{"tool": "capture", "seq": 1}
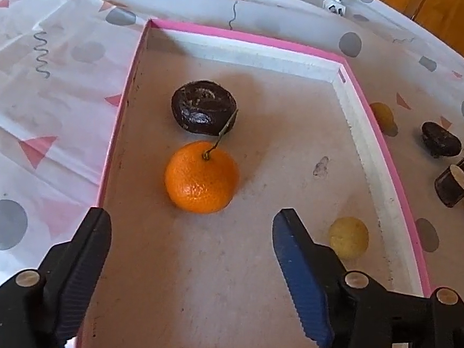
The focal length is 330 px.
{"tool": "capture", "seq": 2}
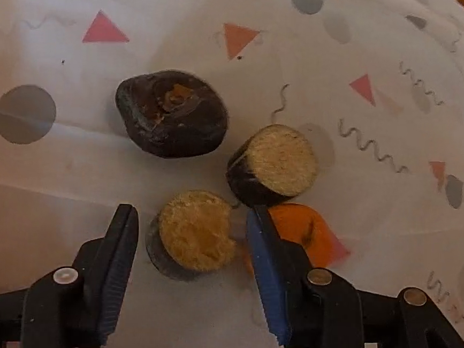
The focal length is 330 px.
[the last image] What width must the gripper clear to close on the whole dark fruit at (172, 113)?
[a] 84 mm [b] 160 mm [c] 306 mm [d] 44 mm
d
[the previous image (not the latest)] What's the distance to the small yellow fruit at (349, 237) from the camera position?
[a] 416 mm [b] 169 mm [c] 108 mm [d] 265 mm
b
